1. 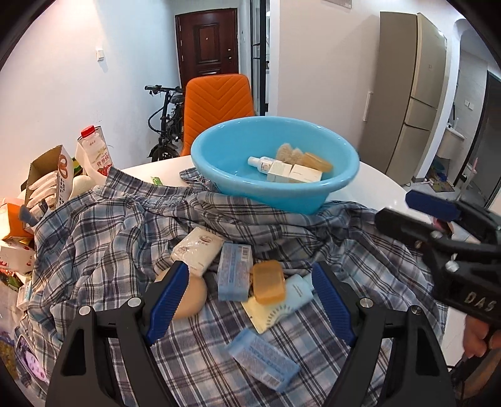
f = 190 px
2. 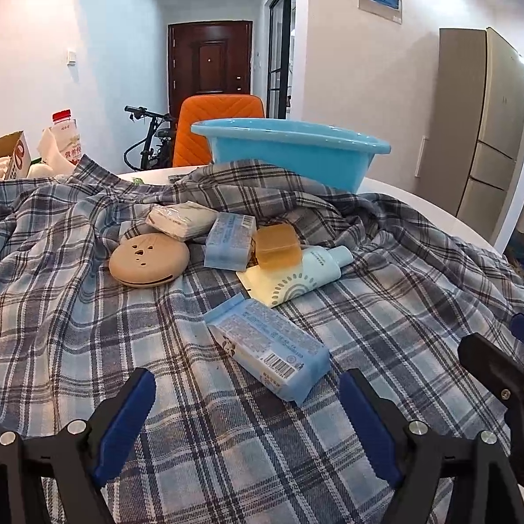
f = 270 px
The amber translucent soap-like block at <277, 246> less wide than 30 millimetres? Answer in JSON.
{"answer": false}
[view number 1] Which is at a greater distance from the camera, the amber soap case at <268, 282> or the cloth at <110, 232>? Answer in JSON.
{"answer": "cloth"}
